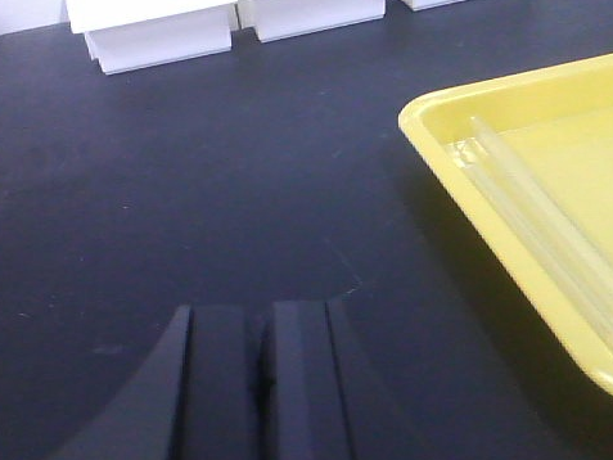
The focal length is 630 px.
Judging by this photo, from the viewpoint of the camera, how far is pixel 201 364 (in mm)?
97

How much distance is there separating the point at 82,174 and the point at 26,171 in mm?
50

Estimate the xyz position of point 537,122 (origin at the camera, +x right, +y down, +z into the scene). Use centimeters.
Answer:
(15.4, -7.3, 43.9)

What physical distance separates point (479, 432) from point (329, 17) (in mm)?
465

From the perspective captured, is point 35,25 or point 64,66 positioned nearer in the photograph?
point 64,66

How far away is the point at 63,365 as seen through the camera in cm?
31.7

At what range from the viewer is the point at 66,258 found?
38.4 centimetres

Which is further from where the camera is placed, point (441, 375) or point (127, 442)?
point (441, 375)

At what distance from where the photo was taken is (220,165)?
17.83 inches

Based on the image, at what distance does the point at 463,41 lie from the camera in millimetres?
573

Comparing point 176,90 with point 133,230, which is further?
point 176,90

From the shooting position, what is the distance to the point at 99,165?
18.61 inches

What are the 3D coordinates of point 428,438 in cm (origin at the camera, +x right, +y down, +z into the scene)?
(4.8, 8.4, 26.7)

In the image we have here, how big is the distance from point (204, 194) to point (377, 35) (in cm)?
28.3

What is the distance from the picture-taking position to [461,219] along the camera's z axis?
374mm

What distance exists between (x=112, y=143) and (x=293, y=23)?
23.4 centimetres

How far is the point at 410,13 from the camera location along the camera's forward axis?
64.4 cm

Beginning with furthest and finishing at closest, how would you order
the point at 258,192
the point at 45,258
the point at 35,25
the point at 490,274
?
the point at 35,25, the point at 258,192, the point at 45,258, the point at 490,274

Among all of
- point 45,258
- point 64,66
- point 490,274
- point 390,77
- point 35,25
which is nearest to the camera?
point 490,274

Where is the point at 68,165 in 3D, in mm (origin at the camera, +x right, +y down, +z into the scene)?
(-184, -50, 478)

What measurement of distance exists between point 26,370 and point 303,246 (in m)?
0.162

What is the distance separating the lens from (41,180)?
1.517 feet

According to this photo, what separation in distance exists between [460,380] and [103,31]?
45.8 centimetres
